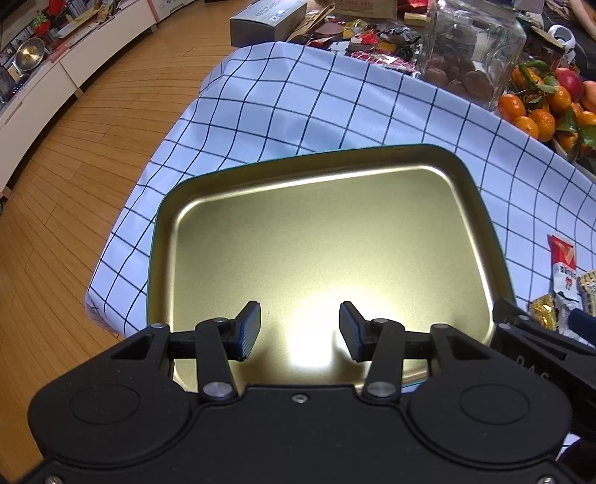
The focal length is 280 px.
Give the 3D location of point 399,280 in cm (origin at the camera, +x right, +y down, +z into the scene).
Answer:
(8.7, 3.3, 23.4)

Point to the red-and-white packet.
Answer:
(564, 264)

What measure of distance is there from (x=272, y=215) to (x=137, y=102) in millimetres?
1075

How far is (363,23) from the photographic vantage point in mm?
398

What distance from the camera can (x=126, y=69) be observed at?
1090 millimetres

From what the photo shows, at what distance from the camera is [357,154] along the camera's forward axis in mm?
260

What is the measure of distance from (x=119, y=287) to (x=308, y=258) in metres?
0.205

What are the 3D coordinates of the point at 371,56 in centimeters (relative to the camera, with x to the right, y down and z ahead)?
(9.6, -25.2, 30.7)

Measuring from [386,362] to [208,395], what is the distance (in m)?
0.049

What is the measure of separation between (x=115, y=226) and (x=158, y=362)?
29.1cm

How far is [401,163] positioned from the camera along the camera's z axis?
0.272 m

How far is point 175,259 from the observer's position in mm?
256

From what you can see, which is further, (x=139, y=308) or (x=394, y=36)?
(x=394, y=36)

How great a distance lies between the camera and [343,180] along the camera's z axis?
10.91 inches

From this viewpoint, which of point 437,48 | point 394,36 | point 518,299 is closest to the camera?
point 518,299

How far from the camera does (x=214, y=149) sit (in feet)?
1.038

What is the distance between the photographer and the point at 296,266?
24.7cm

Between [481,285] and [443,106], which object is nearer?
[481,285]
